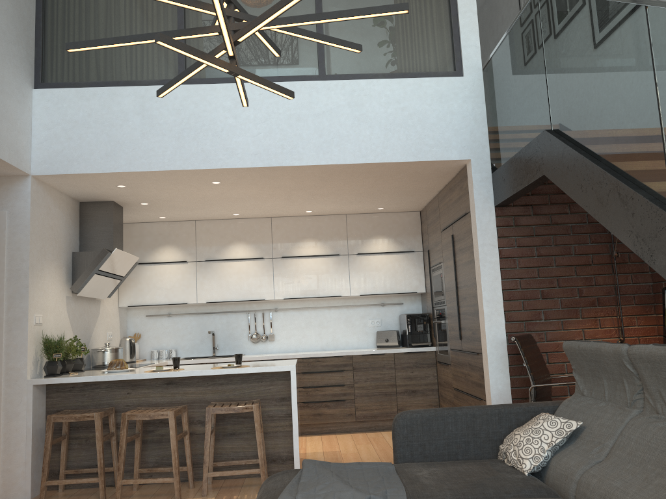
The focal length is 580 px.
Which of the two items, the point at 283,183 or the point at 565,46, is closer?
the point at 565,46

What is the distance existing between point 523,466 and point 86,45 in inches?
100

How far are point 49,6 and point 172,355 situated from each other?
372 cm

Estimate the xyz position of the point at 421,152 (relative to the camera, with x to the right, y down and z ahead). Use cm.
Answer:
(71, -78, 462)

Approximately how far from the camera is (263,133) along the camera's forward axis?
4586 mm

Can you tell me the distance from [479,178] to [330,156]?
3.97 feet

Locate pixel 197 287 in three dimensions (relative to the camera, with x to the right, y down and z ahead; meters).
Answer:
(-1.52, 0.43, 6.46)

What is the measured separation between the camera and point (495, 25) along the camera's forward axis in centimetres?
781

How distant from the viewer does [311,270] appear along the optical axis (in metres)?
6.55

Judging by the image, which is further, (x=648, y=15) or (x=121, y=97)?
(x=121, y=97)

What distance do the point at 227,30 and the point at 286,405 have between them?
3359 millimetres

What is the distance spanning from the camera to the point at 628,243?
2720mm

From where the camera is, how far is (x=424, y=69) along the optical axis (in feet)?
15.6

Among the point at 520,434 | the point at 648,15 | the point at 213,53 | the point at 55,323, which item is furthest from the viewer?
the point at 55,323

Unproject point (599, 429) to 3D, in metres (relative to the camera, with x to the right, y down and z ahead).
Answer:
(1.20, 0.81, 2.60)

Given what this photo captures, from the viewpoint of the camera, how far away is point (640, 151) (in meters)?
2.66

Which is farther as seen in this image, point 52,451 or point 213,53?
point 52,451

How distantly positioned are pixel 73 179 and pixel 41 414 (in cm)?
184

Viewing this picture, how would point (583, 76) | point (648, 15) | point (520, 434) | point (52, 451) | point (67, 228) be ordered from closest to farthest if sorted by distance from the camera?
point (648, 15), point (520, 434), point (583, 76), point (52, 451), point (67, 228)

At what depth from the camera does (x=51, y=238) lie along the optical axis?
15.7 feet

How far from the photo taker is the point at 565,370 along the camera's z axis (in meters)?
4.45

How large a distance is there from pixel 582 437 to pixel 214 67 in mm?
2283

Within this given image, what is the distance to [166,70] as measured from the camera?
4668mm
